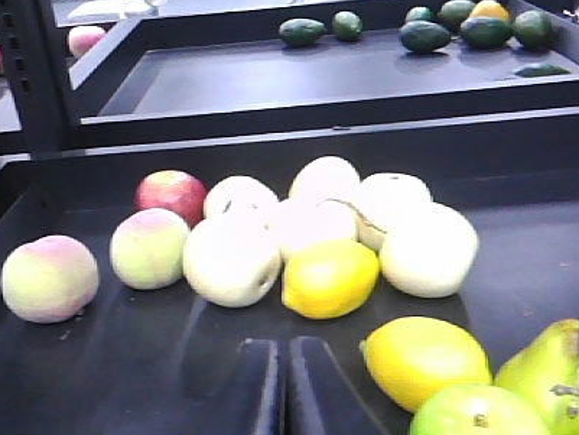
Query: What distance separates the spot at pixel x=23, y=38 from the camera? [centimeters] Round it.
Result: 81 cm
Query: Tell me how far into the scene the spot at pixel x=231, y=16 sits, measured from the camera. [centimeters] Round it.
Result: 159 cm
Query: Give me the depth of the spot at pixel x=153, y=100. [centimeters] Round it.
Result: 126 cm
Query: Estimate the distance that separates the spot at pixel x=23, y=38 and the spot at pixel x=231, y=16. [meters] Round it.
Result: 0.83 m
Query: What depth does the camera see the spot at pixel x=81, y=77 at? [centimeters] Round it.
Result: 119 cm
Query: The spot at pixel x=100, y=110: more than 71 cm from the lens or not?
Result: yes
